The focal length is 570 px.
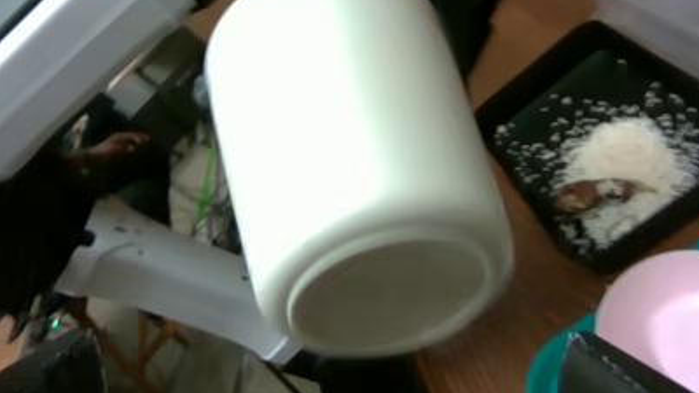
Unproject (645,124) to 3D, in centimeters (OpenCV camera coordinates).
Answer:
(29.1, -7.1, 56.2)

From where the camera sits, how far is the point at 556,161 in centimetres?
61.3

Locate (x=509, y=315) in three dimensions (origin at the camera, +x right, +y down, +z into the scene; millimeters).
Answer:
(152, 112, 556)

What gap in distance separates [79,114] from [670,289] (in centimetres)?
42.8

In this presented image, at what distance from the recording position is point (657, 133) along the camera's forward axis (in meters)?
0.55

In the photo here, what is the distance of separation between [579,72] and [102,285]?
0.56m

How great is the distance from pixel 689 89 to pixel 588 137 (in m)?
0.11

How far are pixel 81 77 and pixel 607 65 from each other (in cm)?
55.8

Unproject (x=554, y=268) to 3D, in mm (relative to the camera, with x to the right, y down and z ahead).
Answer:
(194, 67, 550)

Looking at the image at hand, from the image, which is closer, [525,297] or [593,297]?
[593,297]

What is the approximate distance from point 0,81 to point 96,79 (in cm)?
5.1

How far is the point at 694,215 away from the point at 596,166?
111 mm

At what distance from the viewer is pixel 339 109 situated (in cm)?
12.2

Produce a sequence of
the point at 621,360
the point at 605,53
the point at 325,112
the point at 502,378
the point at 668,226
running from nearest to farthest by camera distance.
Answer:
the point at 621,360
the point at 325,112
the point at 668,226
the point at 502,378
the point at 605,53

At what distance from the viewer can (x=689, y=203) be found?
46.7 centimetres

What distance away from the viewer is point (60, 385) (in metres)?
0.08

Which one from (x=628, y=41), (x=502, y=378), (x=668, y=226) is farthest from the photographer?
(x=628, y=41)

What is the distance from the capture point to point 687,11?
23.66 inches

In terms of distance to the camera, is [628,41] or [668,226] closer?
[668,226]

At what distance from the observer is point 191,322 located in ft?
1.47

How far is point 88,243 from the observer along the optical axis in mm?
390

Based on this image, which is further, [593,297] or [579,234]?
[579,234]

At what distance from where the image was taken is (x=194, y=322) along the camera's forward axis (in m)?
0.45
